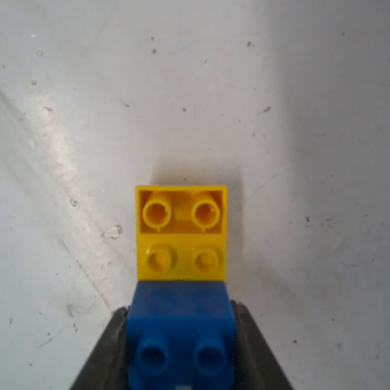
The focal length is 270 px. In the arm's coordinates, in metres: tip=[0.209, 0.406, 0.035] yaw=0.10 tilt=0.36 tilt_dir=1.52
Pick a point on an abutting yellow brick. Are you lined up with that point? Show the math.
Abutting yellow brick: pixel (182, 233)
Going straight down, the gripper lands at: (180, 323)
Offset right in the picture: about 0.000 m
Offset up in the picture: about 0.030 m
Picture right, in the arm's axes = (cos(yaw), sin(yaw)) = (cos(0.10), sin(0.10)) = (0.995, 0.100)
Picture up, in the arm's axes = (-sin(yaw), cos(yaw)) = (-0.100, 0.995)
Move = offset right * picture right + offset up * picture up = 0.000 * (0.995, 0.100) + 0.030 * (-0.100, 0.995) = (-0.003, 0.030) m
Target = tip + move = (0.209, 0.406) + (-0.003, 0.030) = (0.206, 0.436) m
Length of the move = sqrt((-0.003)^2 + 0.030^2) = 0.030 m
Lined up (within 0.02 m)? 0.030 >= 0.02, so no
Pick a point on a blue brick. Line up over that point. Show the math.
Blue brick: pixel (180, 349)
Going straight down, the gripper lands at: (180, 323)
Offset right in the picture: about 0.000 m
Offset up in the picture: about 0.005 m (measured in the arm's xy plane; from this camera angle, the point appears below the landing spot)
Picture right, in the arm's axes = (cos(yaw), sin(yaw)) = (cos(0.10), sin(0.10)) = (0.995, 0.100)
Picture up, in the arm's axes = (-sin(yaw), cos(yaw)) = (-0.100, 0.995)
Move = offset right * picture right + offset up * picture up = 0.000 * (0.995, 0.100) + 0.005 * (-0.100, 0.995) = (-0.001, 0.005) m
Target = tip + move = (0.209, 0.406) + (-0.001, 0.005) = (0.208, 0.411) m
Length of the move = sqrt((-0.001)^2 + 0.005^2) = 0.005 m
Lined up before moving (within 0.02 m)? 0.005 < 0.02, so yes
